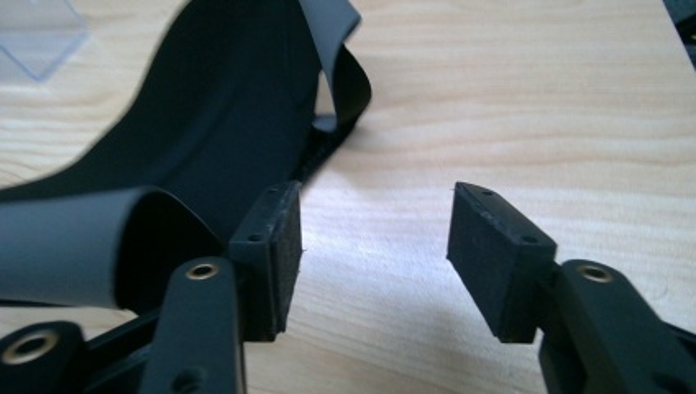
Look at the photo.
Q: depth from camera for the point at <176, 125>
A: 0.205m
Q: For this image, is the camera closer to the point at <301, 117> or not, when compared with the point at <187, 271>?
A: Nope
Q: is the camera less than 0.2m away from the point at <192, 297>
A: Yep
Q: Please determine whether the point at <145, 330> is closer to the camera than the point at <100, 63>.
A: Yep
Q: the depth at the point at <636, 284>?
A: 0.126m
Q: Please estimate how far the point at <636, 284> lies from the point at <100, 63>.
A: 0.338m
